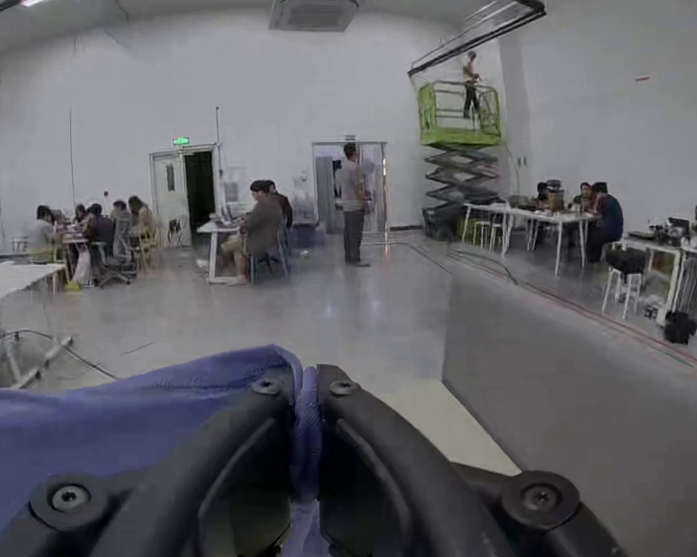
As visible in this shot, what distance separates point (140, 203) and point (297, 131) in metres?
3.528

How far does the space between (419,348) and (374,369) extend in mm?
487

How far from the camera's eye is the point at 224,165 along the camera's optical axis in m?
6.005

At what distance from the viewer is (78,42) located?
13.212 feet

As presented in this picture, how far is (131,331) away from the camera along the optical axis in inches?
103.82

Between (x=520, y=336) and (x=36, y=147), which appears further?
(x=36, y=147)

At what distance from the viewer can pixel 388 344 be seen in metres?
2.697

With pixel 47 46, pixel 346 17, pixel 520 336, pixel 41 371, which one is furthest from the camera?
pixel 47 46

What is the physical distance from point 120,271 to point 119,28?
5.015 meters

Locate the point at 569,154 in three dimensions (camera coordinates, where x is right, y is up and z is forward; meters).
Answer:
(4.751, 2.328, 5.486)

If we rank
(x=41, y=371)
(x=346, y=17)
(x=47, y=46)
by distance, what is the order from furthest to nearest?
(x=47, y=46) > (x=346, y=17) > (x=41, y=371)

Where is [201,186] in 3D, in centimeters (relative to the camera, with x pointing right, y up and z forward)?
(-305.6, 189.0, 606.4)

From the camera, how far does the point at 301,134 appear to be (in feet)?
20.605

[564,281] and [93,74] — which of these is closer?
[564,281]

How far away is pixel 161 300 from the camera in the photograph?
3.437m

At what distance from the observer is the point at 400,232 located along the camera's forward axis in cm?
745.4

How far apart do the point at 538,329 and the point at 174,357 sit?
2.487m

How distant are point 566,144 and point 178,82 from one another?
8336mm

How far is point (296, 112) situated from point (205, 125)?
1969 mm

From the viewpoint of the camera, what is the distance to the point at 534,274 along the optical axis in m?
4.117

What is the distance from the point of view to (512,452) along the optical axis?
2.840 feet

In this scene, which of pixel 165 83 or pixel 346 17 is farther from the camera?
pixel 165 83

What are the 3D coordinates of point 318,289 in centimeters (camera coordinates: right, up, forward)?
(-36.3, -14.0, 400.4)
